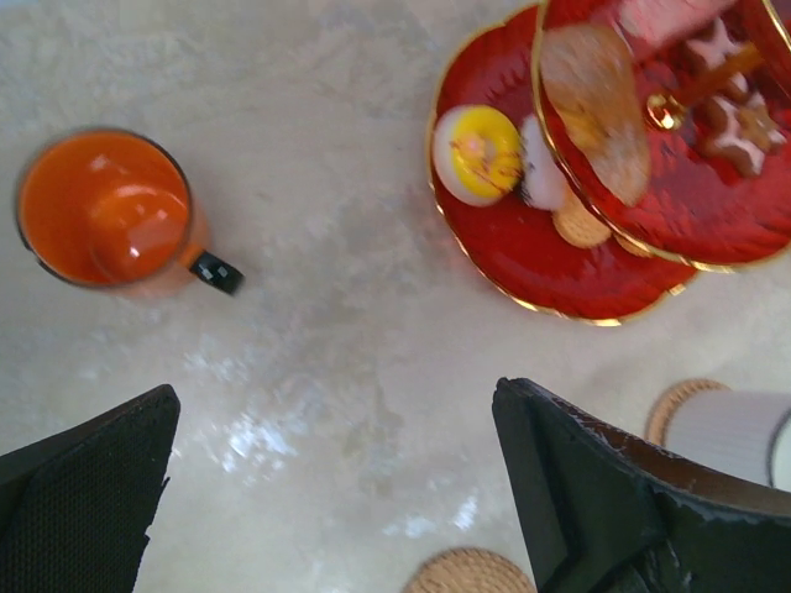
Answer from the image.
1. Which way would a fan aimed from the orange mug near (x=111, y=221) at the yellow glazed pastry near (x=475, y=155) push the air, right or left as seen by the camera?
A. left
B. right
B.
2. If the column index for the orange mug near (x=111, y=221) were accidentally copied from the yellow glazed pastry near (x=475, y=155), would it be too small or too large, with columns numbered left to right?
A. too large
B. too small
A.
